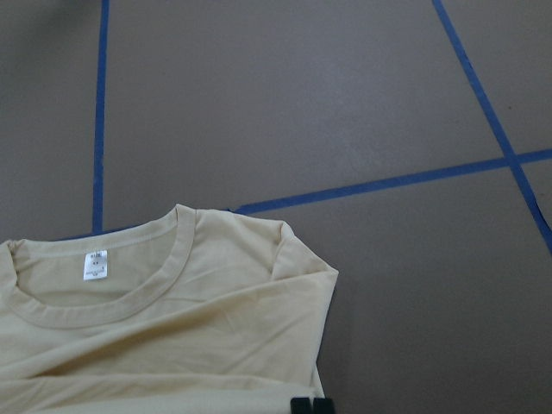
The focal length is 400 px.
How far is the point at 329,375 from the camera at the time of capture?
1.006ft

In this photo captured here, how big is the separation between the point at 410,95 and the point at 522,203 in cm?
14.8

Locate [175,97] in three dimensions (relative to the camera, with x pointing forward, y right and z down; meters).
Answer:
(0.437, -0.111, -0.118)

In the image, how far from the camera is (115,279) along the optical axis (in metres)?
0.347

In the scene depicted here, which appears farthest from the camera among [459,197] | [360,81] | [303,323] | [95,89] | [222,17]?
[222,17]

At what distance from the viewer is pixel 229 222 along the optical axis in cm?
36.4

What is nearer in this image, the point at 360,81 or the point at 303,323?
the point at 303,323

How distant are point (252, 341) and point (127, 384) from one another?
0.100 m

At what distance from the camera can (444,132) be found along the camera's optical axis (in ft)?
1.273

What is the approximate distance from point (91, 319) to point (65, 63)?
0.319 m

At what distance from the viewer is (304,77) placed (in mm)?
433

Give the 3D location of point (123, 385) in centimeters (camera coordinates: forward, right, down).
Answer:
(30.4, -11.7, 13.7)

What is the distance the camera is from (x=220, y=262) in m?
0.353

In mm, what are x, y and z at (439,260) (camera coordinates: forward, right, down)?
(336, 137, 46)

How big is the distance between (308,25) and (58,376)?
43.1 cm

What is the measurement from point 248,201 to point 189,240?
6.5cm

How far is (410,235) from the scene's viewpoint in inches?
13.67

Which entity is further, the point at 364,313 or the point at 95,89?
the point at 95,89

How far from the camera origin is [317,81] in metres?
0.429

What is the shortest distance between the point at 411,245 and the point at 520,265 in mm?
87

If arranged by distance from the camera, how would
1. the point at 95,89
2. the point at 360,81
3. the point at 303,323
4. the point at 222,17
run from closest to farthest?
1. the point at 303,323
2. the point at 360,81
3. the point at 95,89
4. the point at 222,17

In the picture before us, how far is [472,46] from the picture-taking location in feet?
1.410

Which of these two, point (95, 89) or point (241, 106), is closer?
point (241, 106)
